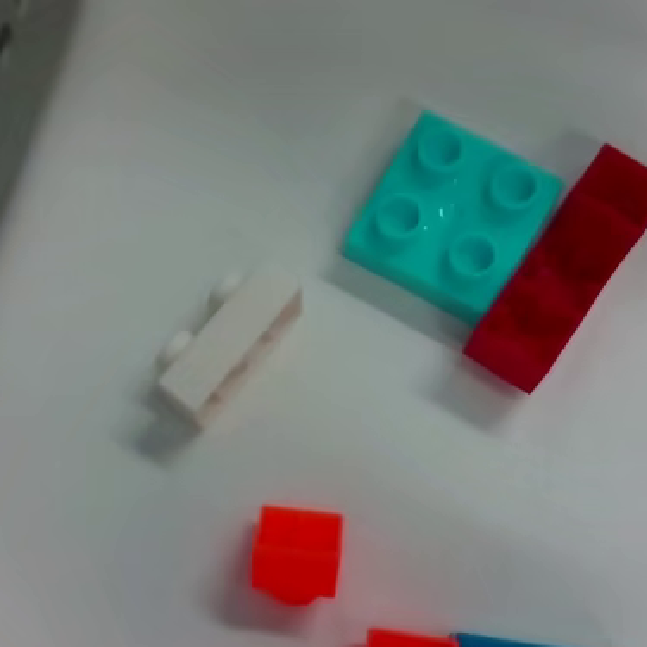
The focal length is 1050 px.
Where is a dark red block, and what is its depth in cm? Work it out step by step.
Pixel: (568, 268)
Edge pixels: (494, 374), (639, 162)
Apparent span = sqrt((639 - 494)^2 + (374 - 162)^2) = 257 px
Real span ≈ 4.9 cm
Depth = focal length * real span / apparent span = 1050 * 4.9 / 257 = 20.0 cm
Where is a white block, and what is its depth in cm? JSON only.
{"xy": [233, 352], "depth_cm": 19.4}
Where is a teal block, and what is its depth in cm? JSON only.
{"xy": [452, 216], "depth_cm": 20.1}
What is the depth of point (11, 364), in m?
0.211
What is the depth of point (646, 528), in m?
0.197
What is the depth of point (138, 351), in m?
0.210
